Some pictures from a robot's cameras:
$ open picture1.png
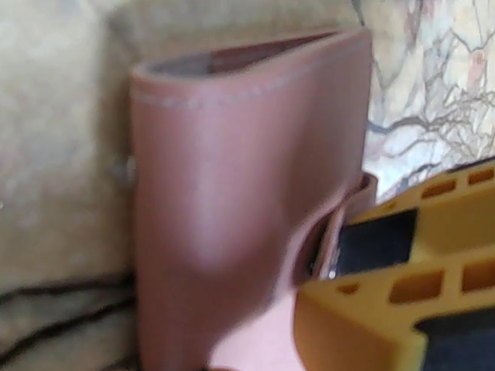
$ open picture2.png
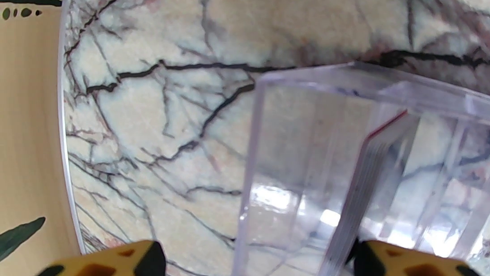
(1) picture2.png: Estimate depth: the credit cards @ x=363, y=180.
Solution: around 7.5 cm
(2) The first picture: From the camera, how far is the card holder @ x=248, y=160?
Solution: around 7.4 cm
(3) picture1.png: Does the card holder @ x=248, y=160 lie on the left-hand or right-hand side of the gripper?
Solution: right
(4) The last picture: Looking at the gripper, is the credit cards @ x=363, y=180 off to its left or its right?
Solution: right
